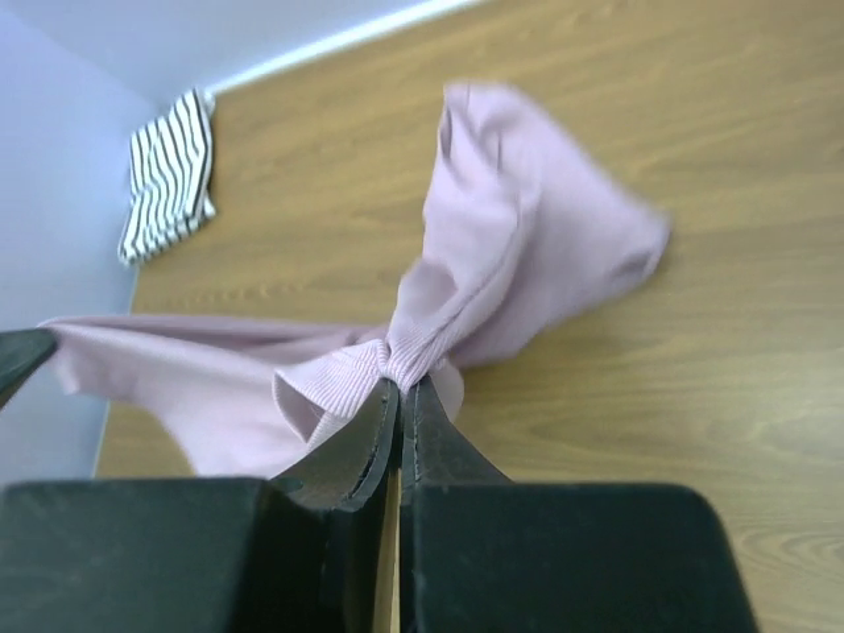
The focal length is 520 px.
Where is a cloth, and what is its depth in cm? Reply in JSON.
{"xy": [174, 145], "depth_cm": 72.4}
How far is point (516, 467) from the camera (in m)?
0.414
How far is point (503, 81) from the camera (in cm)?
51.2
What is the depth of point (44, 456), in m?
0.661
